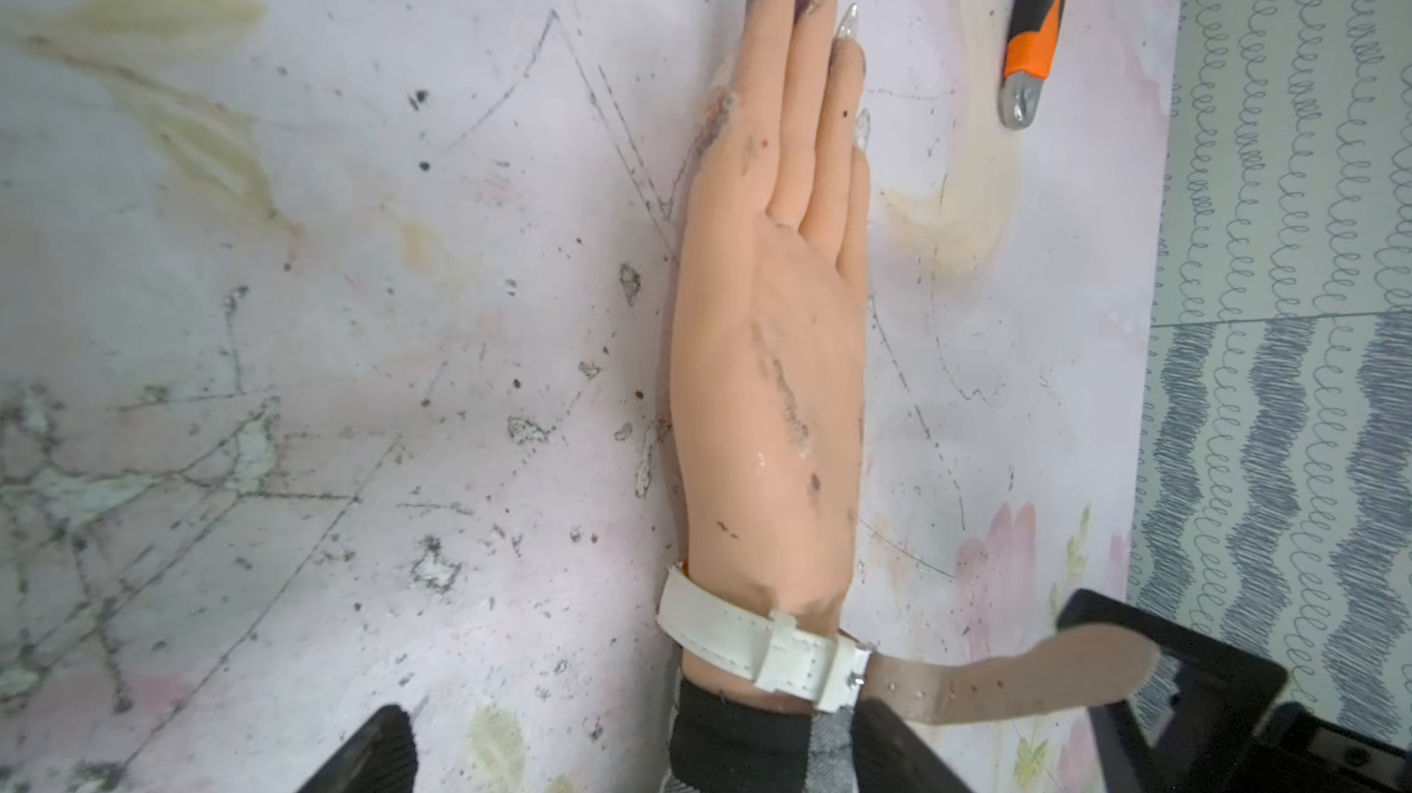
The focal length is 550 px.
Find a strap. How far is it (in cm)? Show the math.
Pixel: (799, 663)
Edges: (661, 603), (861, 687)
Span in the image = √((861 − 661)² + (687 − 603)²) = 217 px
Physical span ≈ 5.7 cm
Depth = focal length × physical span ÷ span in the image = 550 × 5.7 ÷ 217 = 14.4 cm
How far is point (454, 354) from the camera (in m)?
0.130
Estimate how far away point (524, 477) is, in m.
0.143
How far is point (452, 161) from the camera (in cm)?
12.7
